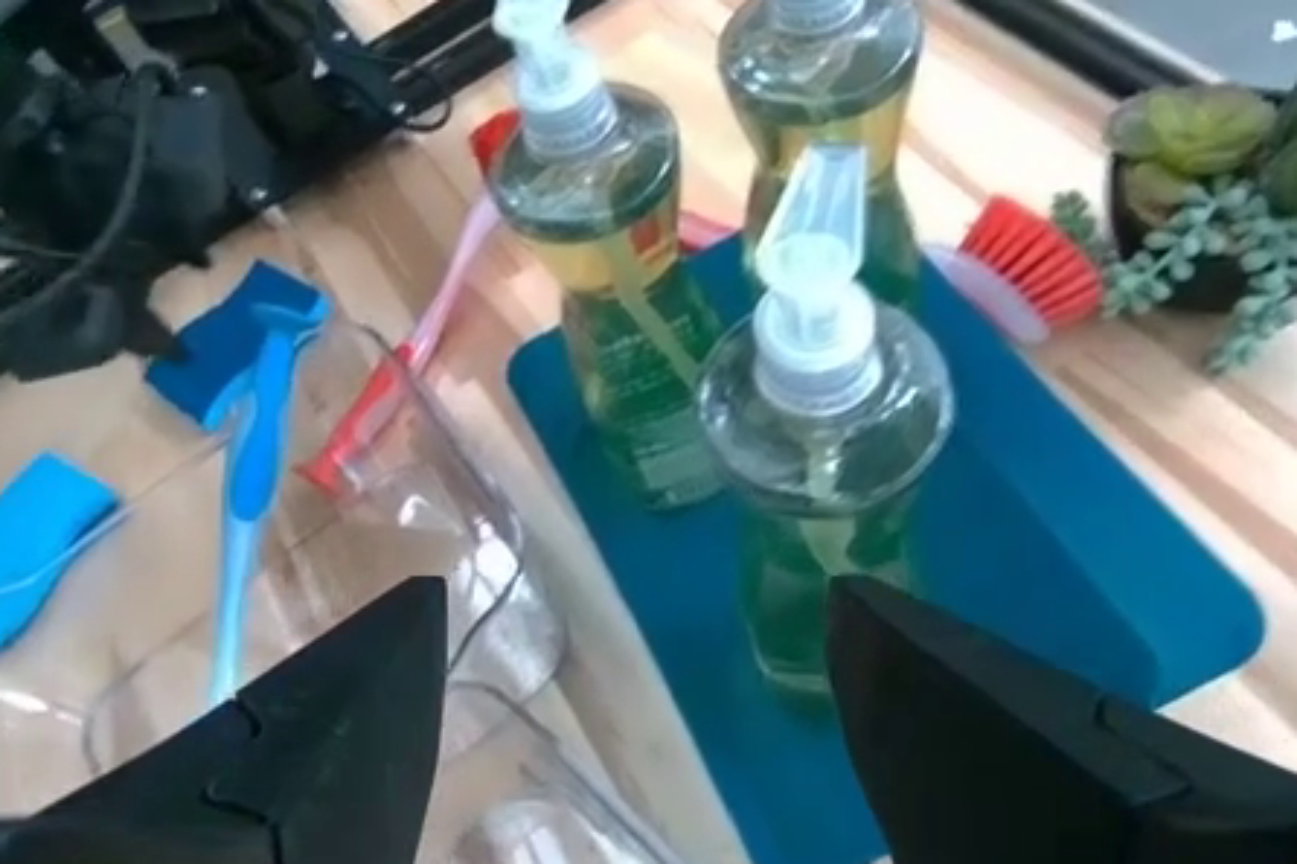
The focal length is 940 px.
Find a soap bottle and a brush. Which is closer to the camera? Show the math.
Soap bottle: at (824, 385), depth ≈ 21.1 cm
Brush: at (1019, 269), depth ≈ 42.1 cm
Comparison: 21.1 < 42.1
Closer to the camera: soap bottle
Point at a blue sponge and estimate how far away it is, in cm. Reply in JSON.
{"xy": [56, 501], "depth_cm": 53.8}
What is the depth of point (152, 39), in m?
0.541
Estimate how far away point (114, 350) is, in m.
0.442
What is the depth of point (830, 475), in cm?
22.2
